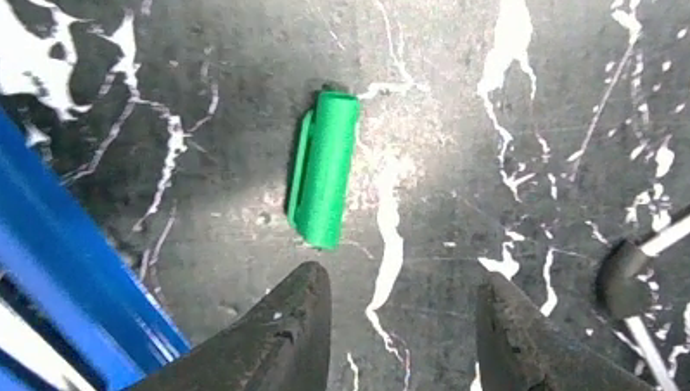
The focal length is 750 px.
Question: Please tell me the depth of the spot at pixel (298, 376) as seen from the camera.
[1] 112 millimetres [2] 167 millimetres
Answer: [1] 112 millimetres

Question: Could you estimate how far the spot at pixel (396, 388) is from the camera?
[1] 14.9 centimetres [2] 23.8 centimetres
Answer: [2] 23.8 centimetres

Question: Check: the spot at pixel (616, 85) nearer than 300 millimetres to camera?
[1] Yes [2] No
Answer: [1] Yes

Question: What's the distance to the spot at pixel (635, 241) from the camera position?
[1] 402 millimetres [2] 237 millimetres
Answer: [2] 237 millimetres

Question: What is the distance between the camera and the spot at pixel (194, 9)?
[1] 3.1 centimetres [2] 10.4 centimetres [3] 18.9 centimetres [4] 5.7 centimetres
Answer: [3] 18.9 centimetres

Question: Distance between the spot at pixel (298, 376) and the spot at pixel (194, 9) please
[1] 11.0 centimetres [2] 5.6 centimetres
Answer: [1] 11.0 centimetres

